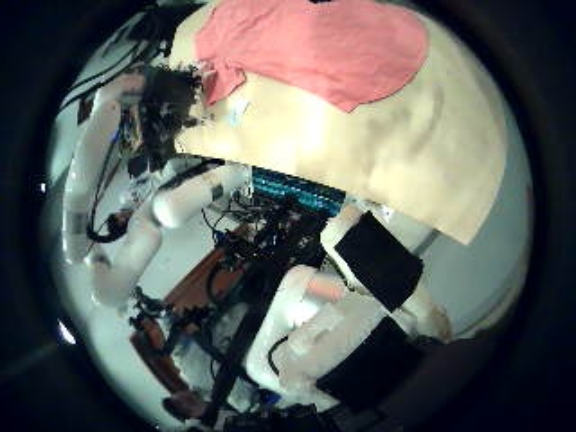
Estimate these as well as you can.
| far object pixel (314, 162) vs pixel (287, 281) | Pixel (314, 162). |
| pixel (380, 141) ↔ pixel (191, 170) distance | 61 cm. |
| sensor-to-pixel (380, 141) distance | 21 cm. |
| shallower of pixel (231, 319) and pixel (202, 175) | Pixel (202, 175). |
